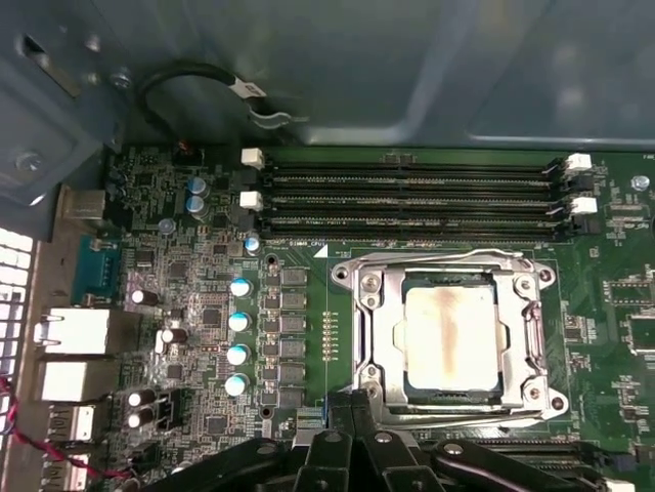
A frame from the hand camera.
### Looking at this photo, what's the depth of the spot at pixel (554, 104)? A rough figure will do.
roughly 16 cm

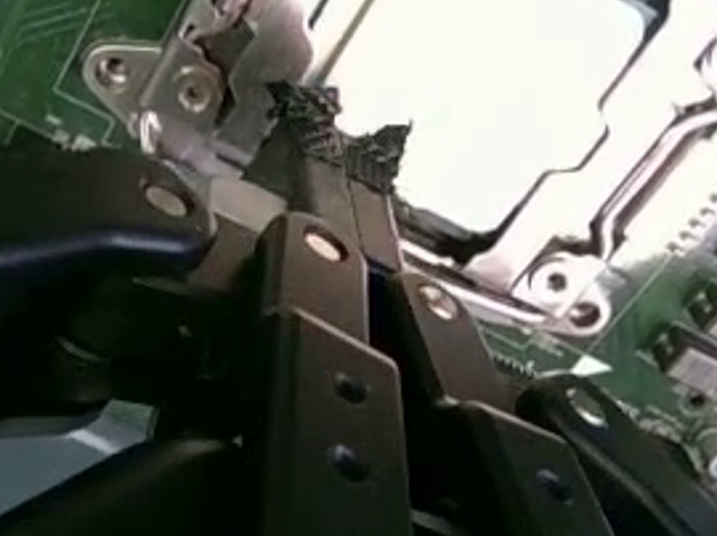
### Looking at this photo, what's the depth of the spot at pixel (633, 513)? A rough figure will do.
roughly 11 cm

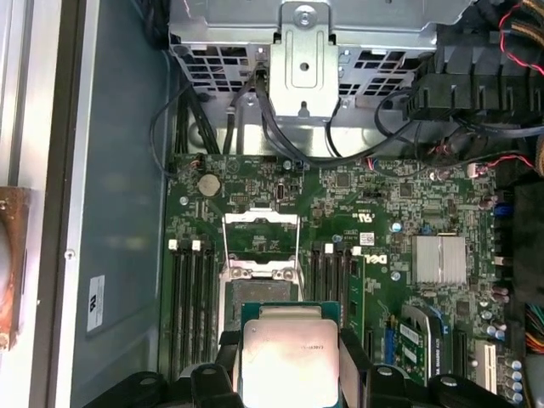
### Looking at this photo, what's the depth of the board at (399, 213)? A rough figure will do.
roughly 31 cm

